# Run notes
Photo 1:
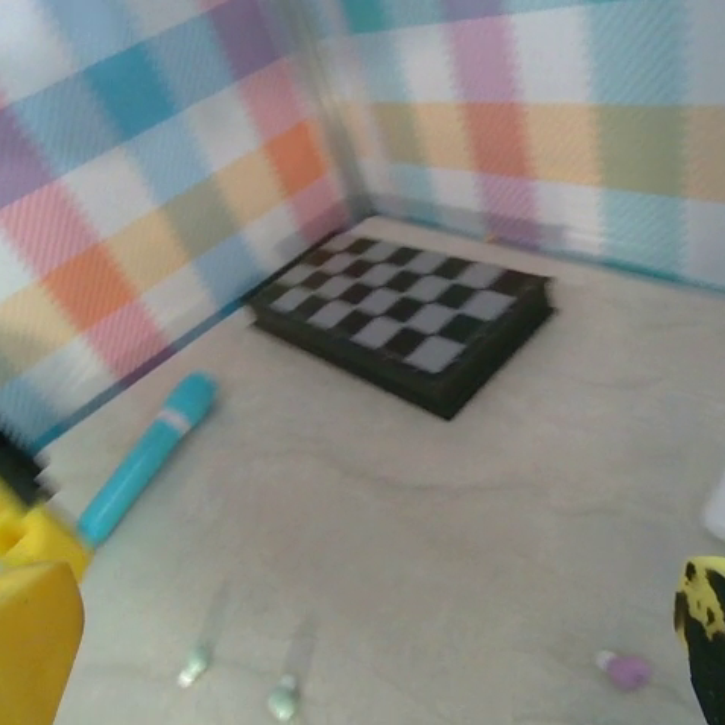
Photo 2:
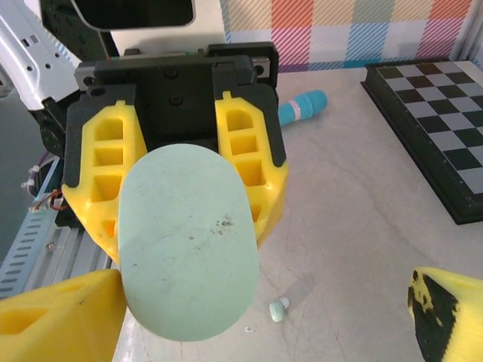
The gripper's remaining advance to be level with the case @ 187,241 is six millimetres.
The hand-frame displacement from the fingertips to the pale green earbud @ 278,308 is sixteen millimetres to the right, two hundred twenty-one millimetres down and one hundred seventy-seven millimetres forward.
